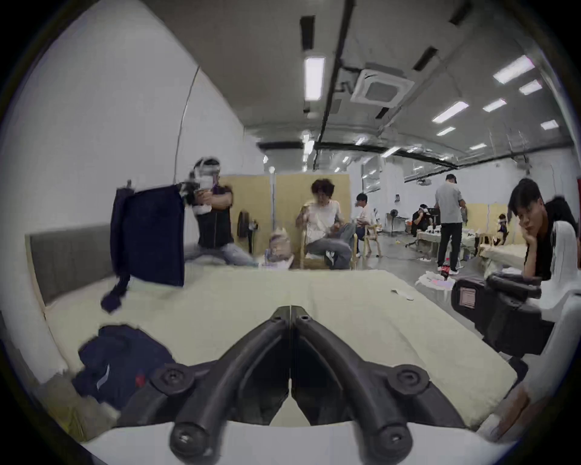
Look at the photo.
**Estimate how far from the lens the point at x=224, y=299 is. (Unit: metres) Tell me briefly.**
Maybe 0.73 meters.

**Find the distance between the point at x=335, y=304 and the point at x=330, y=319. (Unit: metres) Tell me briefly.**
Around 0.12 meters, point to point.

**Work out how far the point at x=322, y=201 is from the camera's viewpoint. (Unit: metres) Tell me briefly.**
1.82 meters from the camera.

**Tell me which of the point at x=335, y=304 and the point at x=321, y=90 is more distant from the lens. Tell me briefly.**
That's the point at x=321, y=90.

